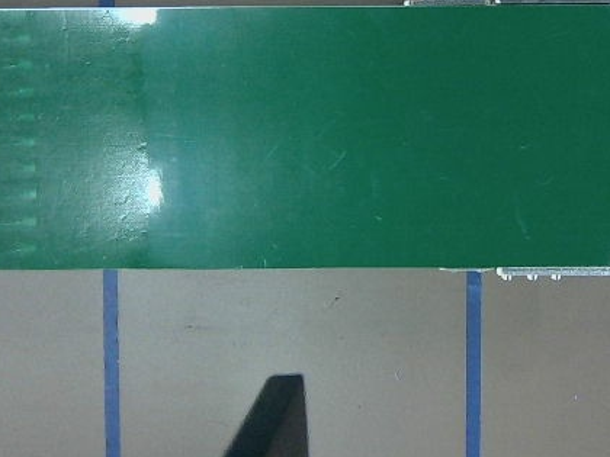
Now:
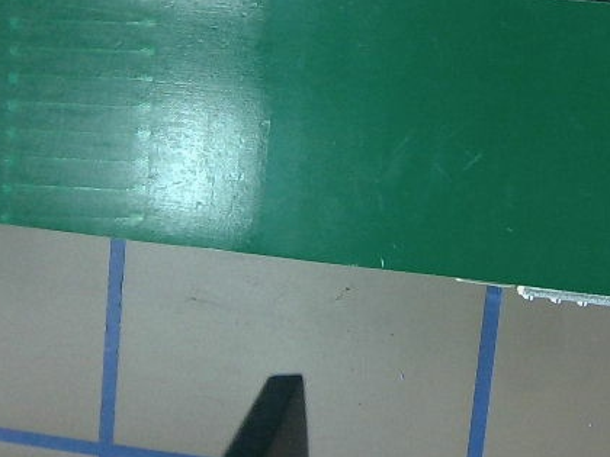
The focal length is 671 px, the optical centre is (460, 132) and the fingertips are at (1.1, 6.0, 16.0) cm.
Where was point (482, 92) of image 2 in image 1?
[442, 95]
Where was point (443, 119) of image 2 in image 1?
[406, 123]
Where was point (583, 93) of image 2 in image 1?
[533, 87]
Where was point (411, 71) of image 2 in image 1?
[374, 83]
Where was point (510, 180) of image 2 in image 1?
[471, 171]
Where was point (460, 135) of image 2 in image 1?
[420, 135]
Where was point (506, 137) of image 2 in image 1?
[465, 133]
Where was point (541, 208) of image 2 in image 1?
[506, 194]
